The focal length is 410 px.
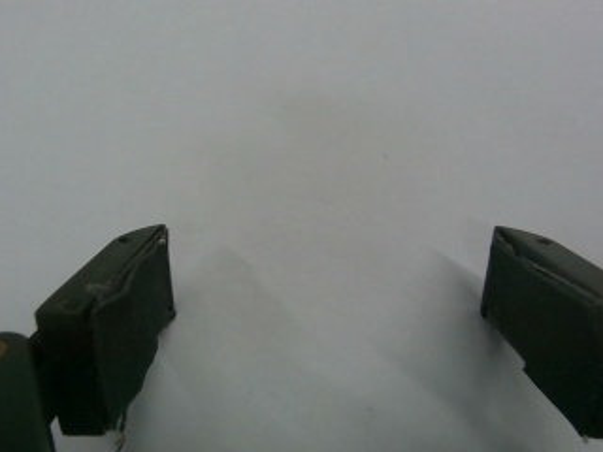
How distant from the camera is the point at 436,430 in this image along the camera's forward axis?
0.309 ft

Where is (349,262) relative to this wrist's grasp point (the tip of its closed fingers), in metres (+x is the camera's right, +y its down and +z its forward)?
(0.007, 0.004, 0.000)

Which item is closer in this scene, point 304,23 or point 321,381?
point 321,381

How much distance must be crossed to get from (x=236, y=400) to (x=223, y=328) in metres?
0.017

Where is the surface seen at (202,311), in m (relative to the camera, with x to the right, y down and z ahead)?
(-0.026, 0.022, 0.106)

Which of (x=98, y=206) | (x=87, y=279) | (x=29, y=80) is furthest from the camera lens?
(x=29, y=80)

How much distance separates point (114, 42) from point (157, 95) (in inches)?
1.35

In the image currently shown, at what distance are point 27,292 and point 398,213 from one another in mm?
104

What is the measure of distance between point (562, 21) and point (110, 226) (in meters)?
0.186

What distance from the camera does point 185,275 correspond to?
0.110 metres

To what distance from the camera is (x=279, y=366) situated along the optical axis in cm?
10.0

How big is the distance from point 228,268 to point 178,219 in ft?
0.072

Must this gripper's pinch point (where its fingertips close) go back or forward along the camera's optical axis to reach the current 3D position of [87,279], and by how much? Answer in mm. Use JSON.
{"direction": "back", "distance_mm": 46}

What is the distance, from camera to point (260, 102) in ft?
0.457

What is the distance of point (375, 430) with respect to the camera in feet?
0.307

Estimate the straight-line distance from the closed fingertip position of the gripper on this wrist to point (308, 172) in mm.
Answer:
27

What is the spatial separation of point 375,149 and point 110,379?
99mm

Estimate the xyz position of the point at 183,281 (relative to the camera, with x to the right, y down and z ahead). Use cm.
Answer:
(-3.2, 1.5, 10.9)

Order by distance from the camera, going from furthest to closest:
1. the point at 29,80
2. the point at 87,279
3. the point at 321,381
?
1. the point at 29,80
2. the point at 321,381
3. the point at 87,279

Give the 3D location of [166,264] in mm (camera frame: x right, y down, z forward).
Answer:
(-29, 8, 87)

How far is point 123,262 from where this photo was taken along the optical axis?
0.237ft

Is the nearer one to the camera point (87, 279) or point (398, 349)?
point (87, 279)

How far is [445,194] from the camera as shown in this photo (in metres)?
0.123

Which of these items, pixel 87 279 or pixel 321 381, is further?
pixel 321 381

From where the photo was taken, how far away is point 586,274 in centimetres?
6.8

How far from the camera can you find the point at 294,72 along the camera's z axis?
14.7 centimetres

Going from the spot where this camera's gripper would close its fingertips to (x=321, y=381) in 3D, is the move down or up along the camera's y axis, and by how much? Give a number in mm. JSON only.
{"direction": "down", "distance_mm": 31}
